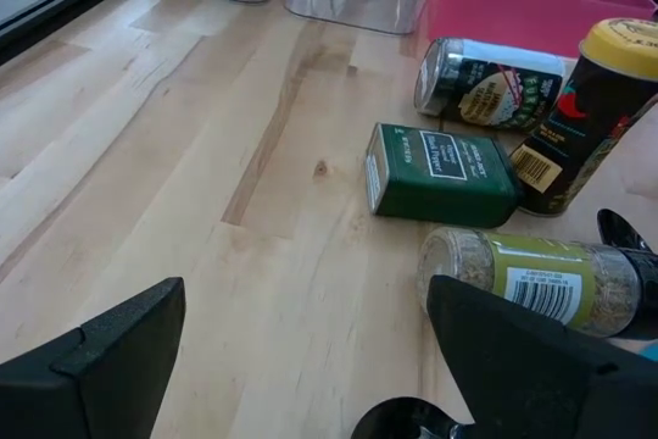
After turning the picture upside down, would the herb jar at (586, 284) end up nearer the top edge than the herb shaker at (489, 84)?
yes

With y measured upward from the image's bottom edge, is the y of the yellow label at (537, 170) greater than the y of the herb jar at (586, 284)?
yes

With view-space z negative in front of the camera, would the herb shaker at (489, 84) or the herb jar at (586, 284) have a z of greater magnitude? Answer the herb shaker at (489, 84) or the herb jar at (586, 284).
the herb shaker

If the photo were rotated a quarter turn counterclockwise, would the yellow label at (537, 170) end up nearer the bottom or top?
top

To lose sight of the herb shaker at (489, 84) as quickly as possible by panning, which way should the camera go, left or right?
left

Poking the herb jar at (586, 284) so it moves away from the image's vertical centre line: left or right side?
left

